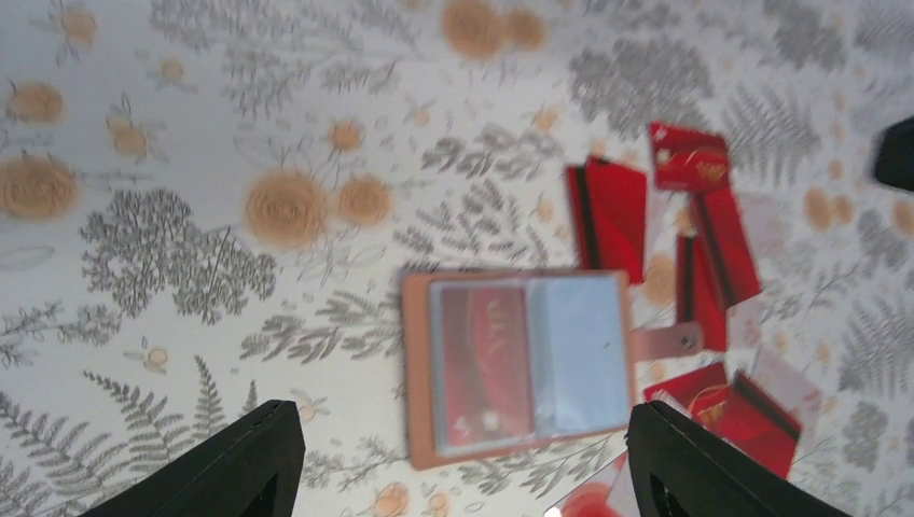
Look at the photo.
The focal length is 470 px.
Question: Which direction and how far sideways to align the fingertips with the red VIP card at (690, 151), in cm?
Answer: right by 17.8

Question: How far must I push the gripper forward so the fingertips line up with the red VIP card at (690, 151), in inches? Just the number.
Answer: 11.9

